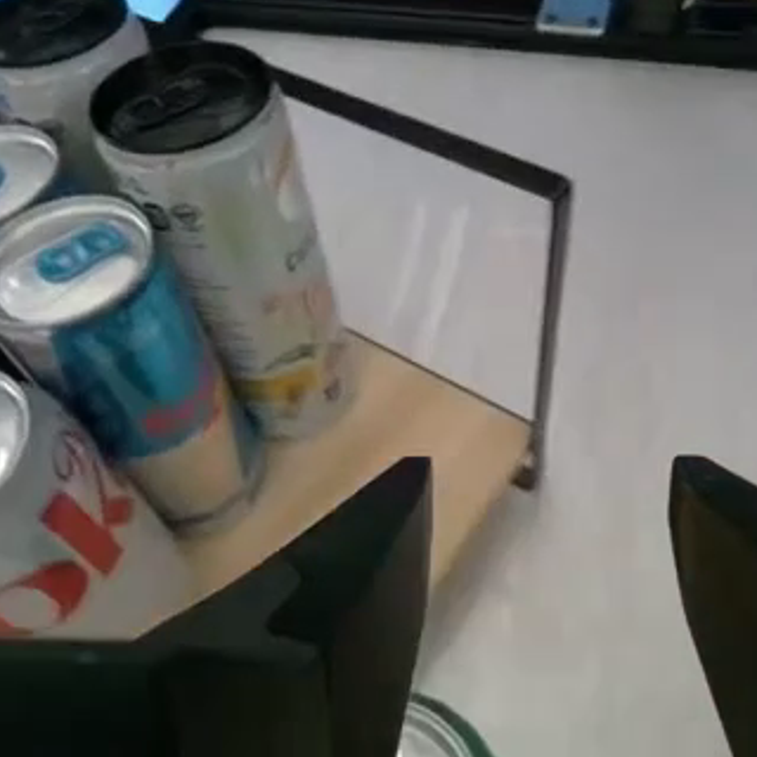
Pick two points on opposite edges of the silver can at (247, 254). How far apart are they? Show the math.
Actual size: about 15.6 cm
Edges: (158, 50), (323, 427)
Size in pixels = sqrt((323 - 158)^2 + (427 - 50)^2) = 412 px
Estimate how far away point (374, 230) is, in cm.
47.4
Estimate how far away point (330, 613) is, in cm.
6.2
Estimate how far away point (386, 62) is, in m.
0.583
